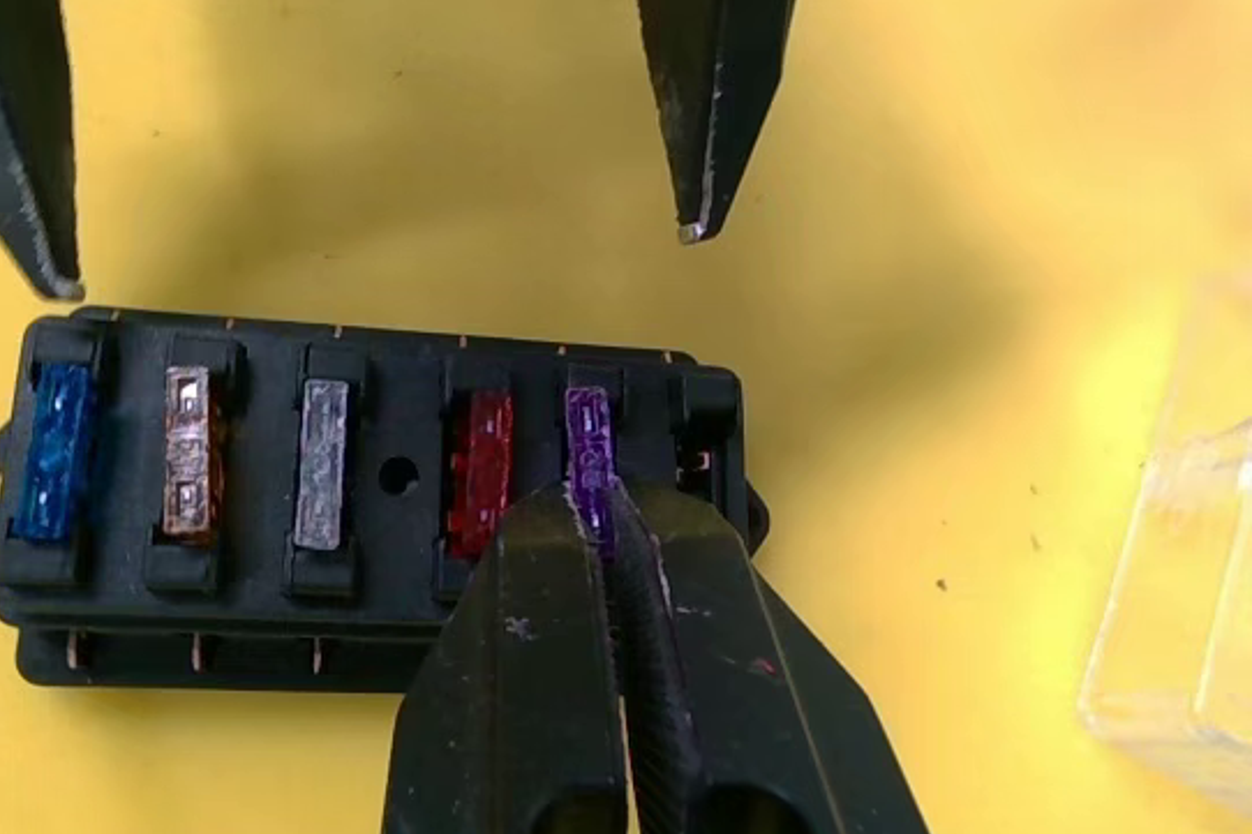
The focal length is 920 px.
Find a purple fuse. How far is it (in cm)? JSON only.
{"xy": [587, 410], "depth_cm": 11.1}
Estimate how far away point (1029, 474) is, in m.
0.152
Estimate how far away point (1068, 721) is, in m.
0.140
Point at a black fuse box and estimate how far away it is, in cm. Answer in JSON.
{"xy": [114, 601], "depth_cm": 10.1}
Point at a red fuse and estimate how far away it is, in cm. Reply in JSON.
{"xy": [483, 433], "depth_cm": 10.9}
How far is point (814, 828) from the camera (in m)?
0.057
